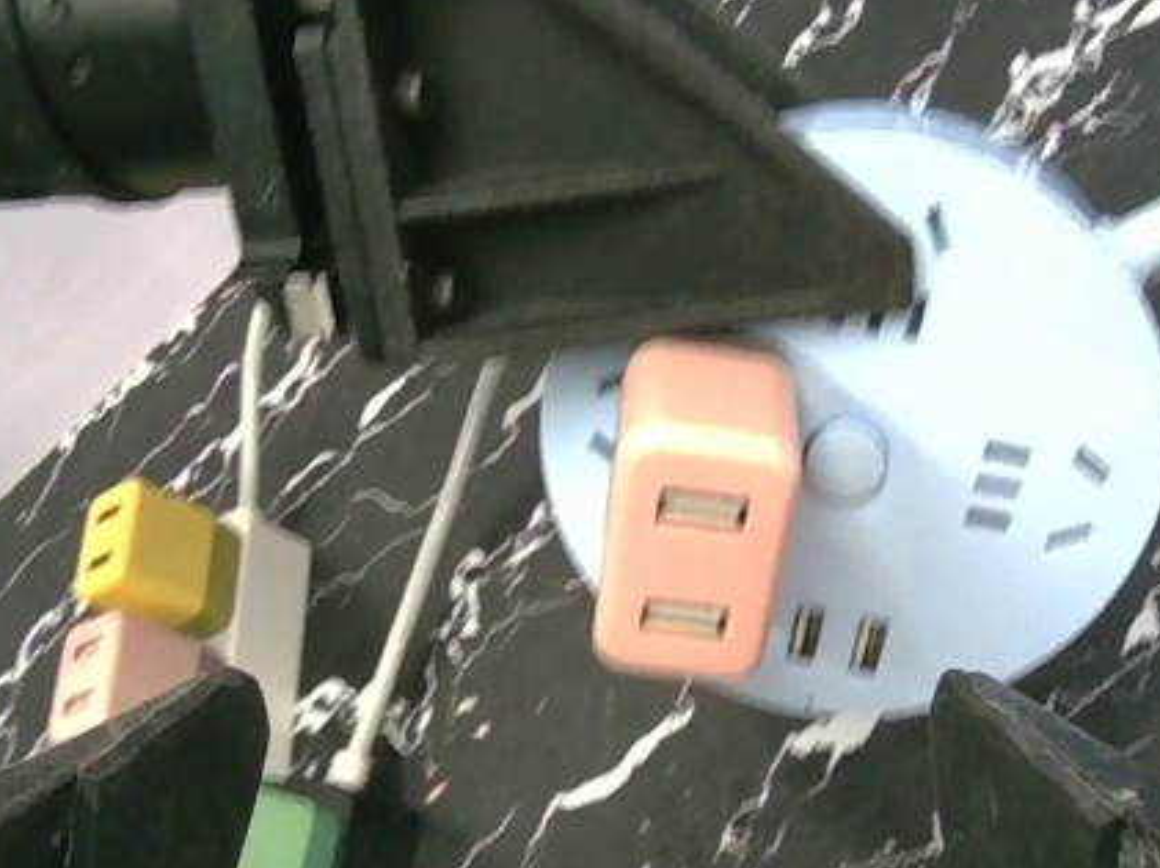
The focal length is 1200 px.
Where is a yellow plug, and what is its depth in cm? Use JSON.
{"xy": [158, 544], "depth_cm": 39.0}
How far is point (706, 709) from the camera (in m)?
0.34
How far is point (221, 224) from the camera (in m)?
0.58
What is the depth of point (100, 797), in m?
0.10
